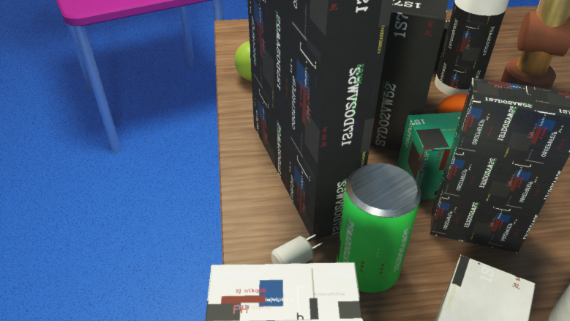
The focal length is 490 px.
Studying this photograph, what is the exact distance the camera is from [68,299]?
1.181 metres

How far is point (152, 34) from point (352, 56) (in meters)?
1.911

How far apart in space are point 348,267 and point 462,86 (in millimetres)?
513

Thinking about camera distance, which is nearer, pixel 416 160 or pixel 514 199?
pixel 514 199

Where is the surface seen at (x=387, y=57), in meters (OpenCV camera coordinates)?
(0.118, -0.118, 0.566)

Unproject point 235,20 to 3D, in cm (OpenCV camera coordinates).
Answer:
(-9.2, -25.8, 91.9)

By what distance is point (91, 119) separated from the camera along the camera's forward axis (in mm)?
1699

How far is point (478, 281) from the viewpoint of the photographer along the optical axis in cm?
41.5

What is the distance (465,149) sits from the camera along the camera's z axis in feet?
1.500

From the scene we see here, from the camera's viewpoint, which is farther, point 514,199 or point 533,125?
point 514,199

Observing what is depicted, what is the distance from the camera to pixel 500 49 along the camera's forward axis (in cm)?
84.8

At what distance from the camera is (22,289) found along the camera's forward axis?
1201mm

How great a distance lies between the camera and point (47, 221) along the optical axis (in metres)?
1.360

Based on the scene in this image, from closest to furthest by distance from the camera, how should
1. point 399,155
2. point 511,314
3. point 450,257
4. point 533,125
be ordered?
point 511,314 < point 533,125 < point 450,257 < point 399,155

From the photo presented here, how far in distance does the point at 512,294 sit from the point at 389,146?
28.0 cm

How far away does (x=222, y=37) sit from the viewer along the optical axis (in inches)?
34.31

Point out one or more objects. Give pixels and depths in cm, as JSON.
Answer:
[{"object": "can", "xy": [377, 223], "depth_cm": 41.5}, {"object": "box", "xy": [505, 162], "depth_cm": 45.4}, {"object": "charger", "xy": [295, 251], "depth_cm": 49.7}]

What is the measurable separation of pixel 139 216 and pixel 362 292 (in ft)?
3.303
